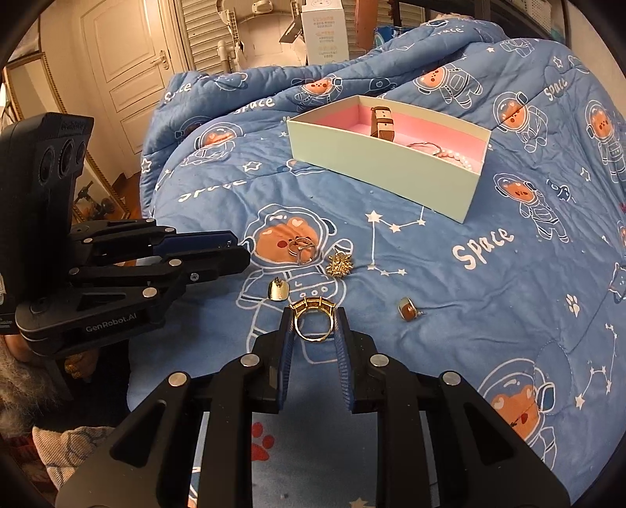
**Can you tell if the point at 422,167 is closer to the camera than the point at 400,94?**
yes

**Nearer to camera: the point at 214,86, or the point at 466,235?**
point at 466,235

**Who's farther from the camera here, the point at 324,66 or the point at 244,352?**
point at 324,66

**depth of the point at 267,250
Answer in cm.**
17.1

